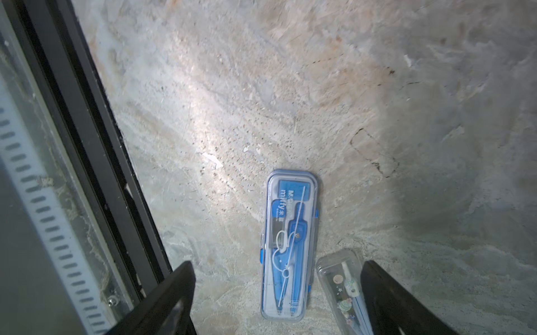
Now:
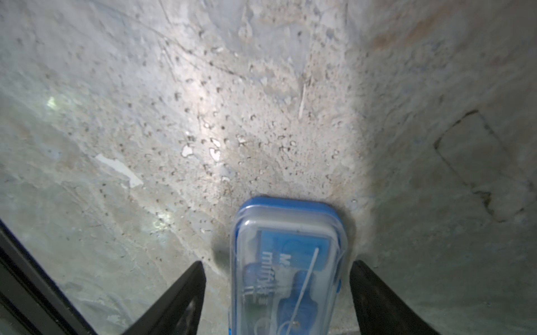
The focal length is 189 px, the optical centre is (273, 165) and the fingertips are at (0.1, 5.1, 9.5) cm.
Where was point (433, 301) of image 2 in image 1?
[369, 227]
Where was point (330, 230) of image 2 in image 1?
[310, 179]
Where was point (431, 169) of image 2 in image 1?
[351, 153]
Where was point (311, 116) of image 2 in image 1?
[299, 132]
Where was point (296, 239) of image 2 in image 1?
[295, 183]
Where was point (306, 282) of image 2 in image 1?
[300, 208]
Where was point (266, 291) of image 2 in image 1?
[282, 215]
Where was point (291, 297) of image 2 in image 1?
[293, 218]
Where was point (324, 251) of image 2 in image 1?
[307, 189]
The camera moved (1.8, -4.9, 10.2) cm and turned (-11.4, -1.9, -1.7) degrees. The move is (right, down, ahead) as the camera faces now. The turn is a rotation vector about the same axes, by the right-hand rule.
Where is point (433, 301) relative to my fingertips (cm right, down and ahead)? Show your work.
Match in image 1: (369, 227)
Lens distortion: small
With the camera's turn undone = (369, 227) rotated by (11.4, 1.9, 1.7) degrees = (371, 191)
Shift in y = 191 - 301 = -110 px
Pixels from centre = 191 - 165 = 26 px
Depth = (focal length * move down - pixels from centre * move ahead) / shift = (189 * (-4.9) - 26 * 10.2) / (-110) = (-926.1 - 265.2) / (-110) = -1191.3 / (-110) = 10.8 cm
Right of the camera: about 9.2 cm
Down from the camera: about 7.3 cm
From the fingertips = (right, down, depth) - fingertips = (9.2, 7.3, 10.8) - (0.1, 5.1, 9.5) = (9.1, 2.2, 1.3) cm
Would closing now pinch that exact spot? no
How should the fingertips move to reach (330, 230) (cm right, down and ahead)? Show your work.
Match in image 1: (310, 179)
Lens distortion: small
With the camera's turn undone = (310, 179) rotated by (11.4, 1.9, 1.7) degrees = (317, 142)
Shift in y = 142 - 230 = -88 px
Pixels from centre = 142 - 165 = -23 px
Depth = (focal length * move down - pixels from centre * move ahead) / shift = (189 * (-4.9) - (-23) * 10.2) / (-88) = (-926.1 - (-234.6)) / (-88) = -691.5 / (-88) = 7.9 cm
Right of the camera: about 2.4 cm
Down from the camera: about 2.5 cm
From the fingertips = (right, down, depth) - fingertips = (2.4, 2.5, 7.9) - (0.1, 5.1, 9.5) = (2.3, -2.6, -1.6) cm
Would closing now pinch that exact spot? no
